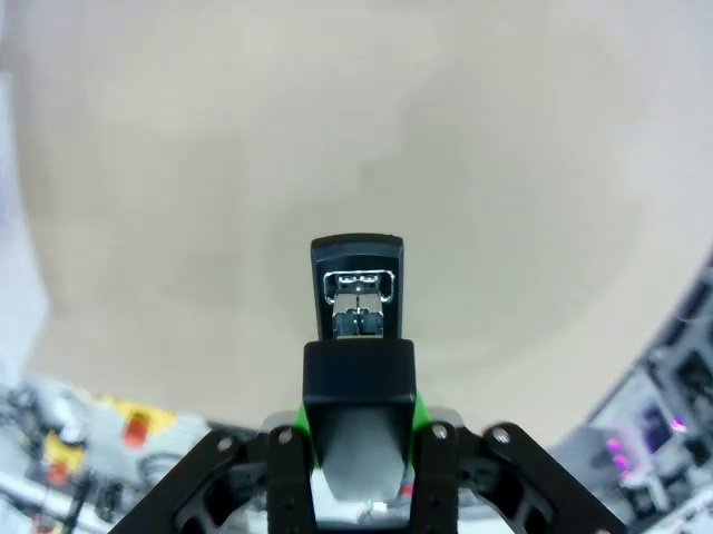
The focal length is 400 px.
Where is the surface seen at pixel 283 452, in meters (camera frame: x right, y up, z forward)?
(-0.019, -0.045, 0.096)

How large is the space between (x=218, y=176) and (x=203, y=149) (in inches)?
0.67

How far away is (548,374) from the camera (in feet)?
1.026

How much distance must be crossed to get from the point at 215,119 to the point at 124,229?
9.5cm

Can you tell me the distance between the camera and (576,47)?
0.527ft

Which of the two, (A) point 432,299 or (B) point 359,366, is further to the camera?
(A) point 432,299

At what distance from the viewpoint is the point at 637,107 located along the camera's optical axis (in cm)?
17.7

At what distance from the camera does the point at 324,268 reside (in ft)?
0.425

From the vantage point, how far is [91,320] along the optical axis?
266 mm

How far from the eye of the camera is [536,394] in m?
0.330

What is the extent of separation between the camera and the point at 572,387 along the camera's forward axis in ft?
1.072

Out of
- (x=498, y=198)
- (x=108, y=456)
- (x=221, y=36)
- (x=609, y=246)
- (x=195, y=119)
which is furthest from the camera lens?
(x=108, y=456)

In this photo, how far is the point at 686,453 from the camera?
1.459 meters

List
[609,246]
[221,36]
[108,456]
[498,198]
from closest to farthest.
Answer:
1. [221,36]
2. [498,198]
3. [609,246]
4. [108,456]

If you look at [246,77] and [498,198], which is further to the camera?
[498,198]

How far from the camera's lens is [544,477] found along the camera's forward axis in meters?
0.083

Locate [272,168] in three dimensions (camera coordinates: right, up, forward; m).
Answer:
(-0.044, 0.056, 0.202)

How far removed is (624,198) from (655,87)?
0.075 metres

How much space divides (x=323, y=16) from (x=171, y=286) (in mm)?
188

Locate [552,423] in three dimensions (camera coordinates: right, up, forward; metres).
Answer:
(0.199, -0.151, 0.363)

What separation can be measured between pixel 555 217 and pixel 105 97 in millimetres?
264

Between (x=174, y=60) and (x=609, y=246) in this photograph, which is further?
(x=609, y=246)

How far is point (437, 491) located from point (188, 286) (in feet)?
0.703
